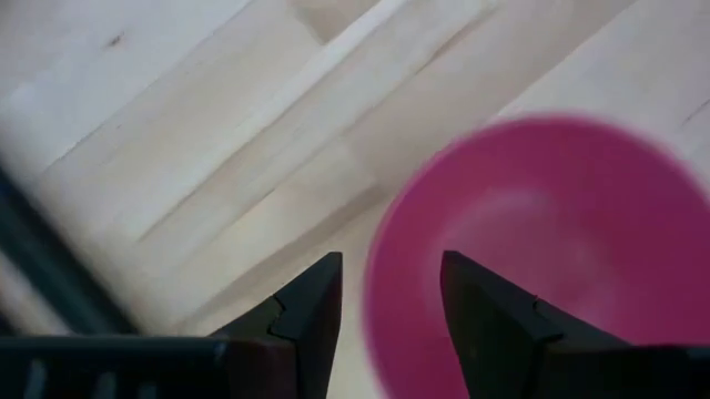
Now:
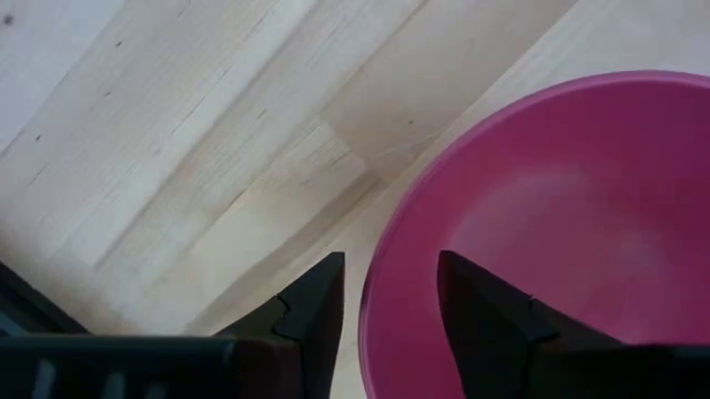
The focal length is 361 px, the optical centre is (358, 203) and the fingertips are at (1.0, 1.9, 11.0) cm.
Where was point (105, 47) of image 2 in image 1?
[188, 64]
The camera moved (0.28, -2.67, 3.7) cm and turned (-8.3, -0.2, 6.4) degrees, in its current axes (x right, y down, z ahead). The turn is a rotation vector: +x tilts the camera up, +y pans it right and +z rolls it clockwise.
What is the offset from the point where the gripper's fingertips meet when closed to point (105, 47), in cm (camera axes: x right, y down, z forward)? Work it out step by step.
Match in image 1: (188, 64)
Lens distortion: small
Corrected for the turn = (188, 64) rotated by (8.3, 0.2, -6.4) degrees = (160, 22)
Shift in x = 160 - 105 = 55 px
Pixels from centre = 160 - 358 = -198 px
Depth = (focal length · move right - pixels from centre · move ahead) / shift = (361 · 0.28 - (-198) · 3.7) / 55 = (101.08 - (-732.6)) / 55 = 833.68 / 55 = 15.2 cm
Right of the camera ≈ -10.8 cm
Down from the camera ≈ -6.7 cm
Offset = (right, down, depth) - fingertips = (-10.8, -6.7, 15.2) - (1.0, 1.9, 11.0) = (-11.8, -8.6, 4.2) cm
If I closed now, would that point be between the fingertips? no
